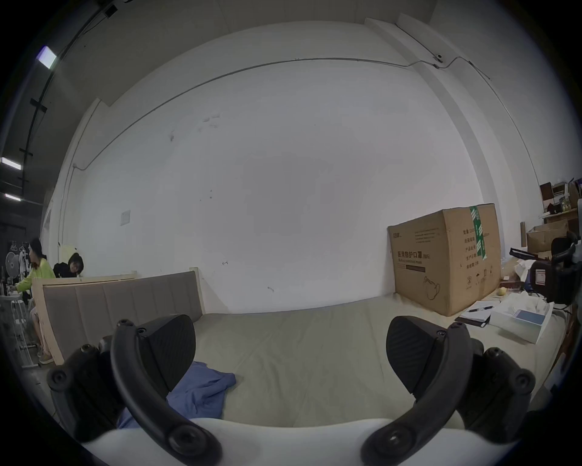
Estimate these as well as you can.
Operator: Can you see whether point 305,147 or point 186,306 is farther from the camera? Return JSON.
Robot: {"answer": "point 305,147"}
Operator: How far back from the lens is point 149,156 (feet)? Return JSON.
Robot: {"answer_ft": 4.8}
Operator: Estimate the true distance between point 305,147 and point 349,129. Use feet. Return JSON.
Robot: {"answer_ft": 1.5}
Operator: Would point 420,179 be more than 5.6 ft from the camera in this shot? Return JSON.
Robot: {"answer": false}
